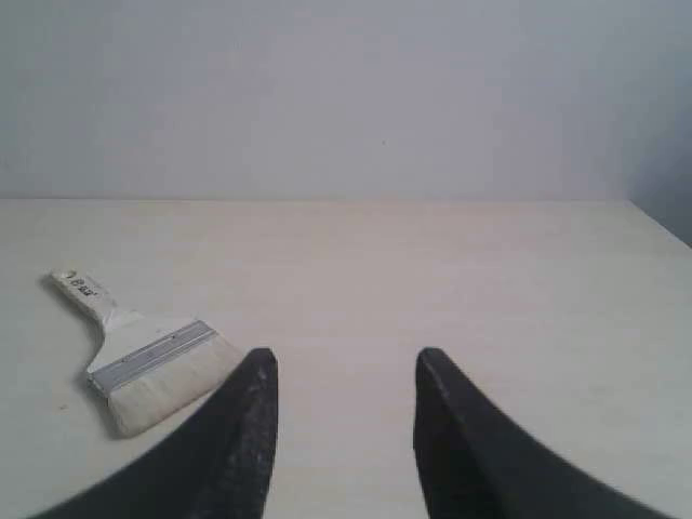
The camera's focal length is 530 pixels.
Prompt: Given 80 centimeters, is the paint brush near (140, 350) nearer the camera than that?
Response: Yes

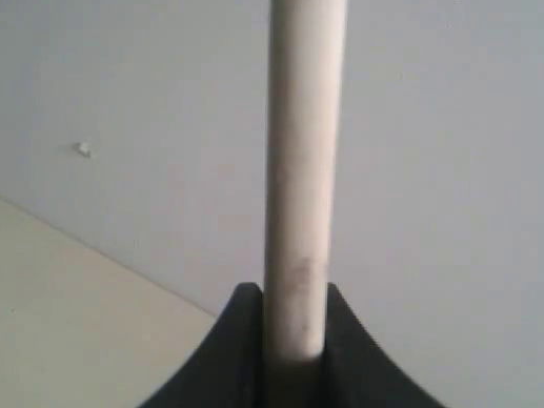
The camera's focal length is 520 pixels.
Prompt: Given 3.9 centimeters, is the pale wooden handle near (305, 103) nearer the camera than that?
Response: No

